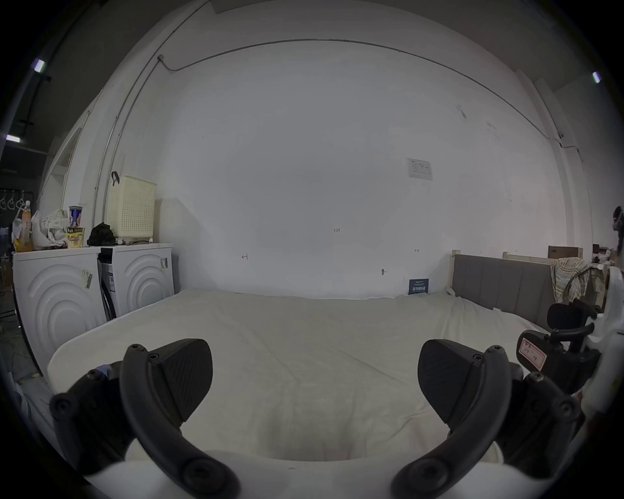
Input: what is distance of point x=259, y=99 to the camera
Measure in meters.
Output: Somewhere near 1.215 m.
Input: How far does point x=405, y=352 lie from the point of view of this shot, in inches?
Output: Roughly 20.4 in.
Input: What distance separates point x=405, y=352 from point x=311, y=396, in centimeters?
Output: Straight line: 35.6 cm.
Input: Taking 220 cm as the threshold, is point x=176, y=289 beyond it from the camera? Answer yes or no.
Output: no
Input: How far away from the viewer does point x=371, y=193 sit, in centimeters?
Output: It's 123.2 cm away.
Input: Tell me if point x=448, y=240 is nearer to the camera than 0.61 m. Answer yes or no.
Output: no
